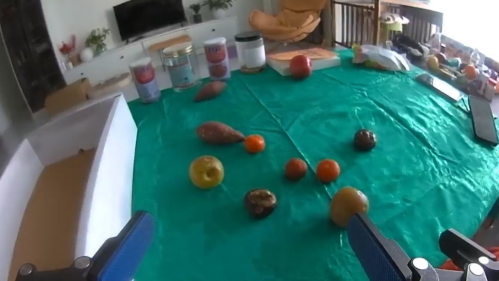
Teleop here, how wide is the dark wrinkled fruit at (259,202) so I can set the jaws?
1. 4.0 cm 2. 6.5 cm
1
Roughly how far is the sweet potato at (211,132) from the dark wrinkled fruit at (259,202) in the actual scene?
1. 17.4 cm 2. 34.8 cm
1
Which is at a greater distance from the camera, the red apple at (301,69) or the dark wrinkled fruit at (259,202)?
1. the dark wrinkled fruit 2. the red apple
2
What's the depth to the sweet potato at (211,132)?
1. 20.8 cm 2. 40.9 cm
2
